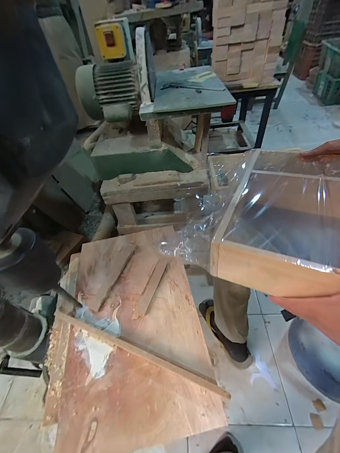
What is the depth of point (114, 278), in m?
0.443
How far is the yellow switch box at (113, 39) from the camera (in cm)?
70.3
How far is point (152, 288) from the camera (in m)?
0.413
